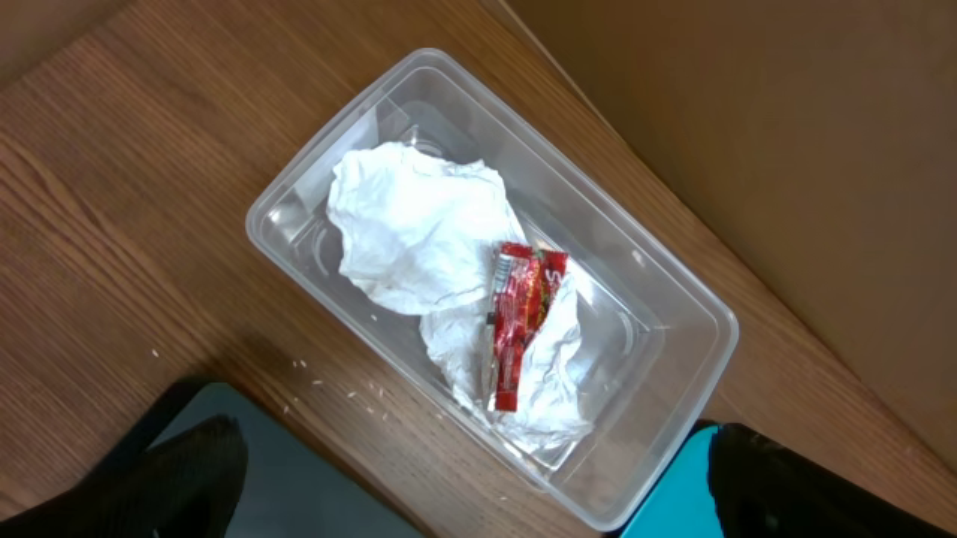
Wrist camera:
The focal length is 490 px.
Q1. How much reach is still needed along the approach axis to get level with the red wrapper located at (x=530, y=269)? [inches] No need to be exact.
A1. 11 inches

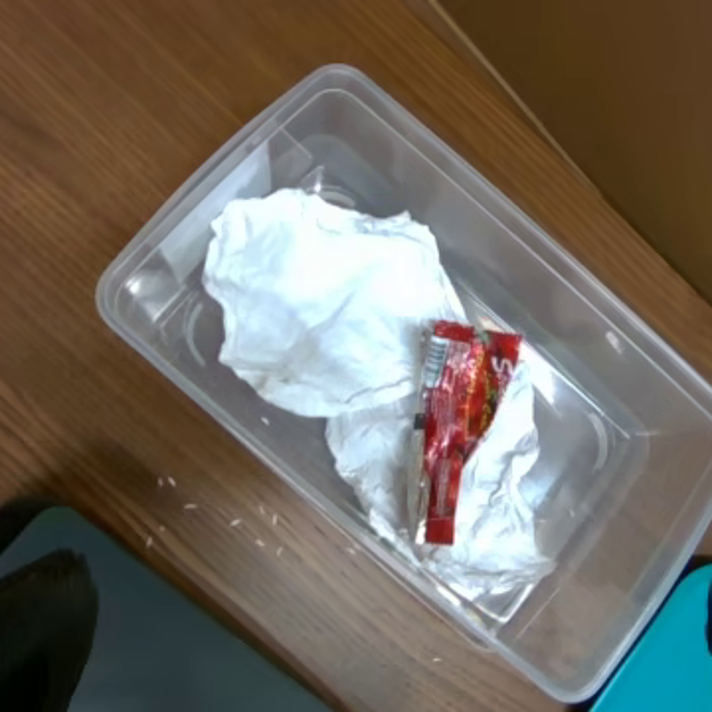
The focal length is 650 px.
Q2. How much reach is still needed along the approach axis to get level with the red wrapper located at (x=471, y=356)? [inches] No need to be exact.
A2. 11 inches

